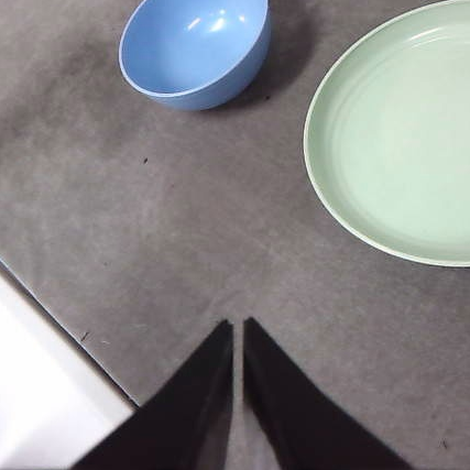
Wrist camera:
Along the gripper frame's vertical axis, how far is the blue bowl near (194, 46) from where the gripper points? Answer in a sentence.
In gripper coordinates, the vertical correction needed to align with the blue bowl near (194, 46) is 2.0 inches up.
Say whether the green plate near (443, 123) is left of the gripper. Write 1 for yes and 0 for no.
0
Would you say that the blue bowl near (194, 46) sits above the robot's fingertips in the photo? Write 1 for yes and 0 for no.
1.
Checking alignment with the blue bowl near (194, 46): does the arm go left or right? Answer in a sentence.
From the hand's current position, the blue bowl near (194, 46) is to the left.
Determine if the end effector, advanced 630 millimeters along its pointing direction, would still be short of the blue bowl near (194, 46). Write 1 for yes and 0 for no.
0
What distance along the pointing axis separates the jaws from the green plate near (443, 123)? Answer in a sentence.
In the pointing direction, the distance still to close between the jaws and the green plate near (443, 123) is 9.7 inches.
